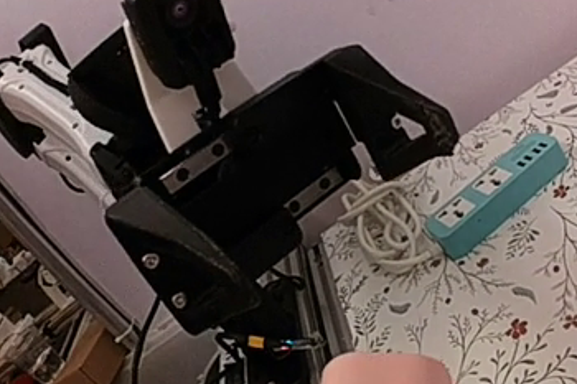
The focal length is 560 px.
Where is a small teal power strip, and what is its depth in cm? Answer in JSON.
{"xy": [530, 167], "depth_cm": 53.4}
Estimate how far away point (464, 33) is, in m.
0.729
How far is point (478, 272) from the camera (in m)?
0.506
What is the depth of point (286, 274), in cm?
71.1
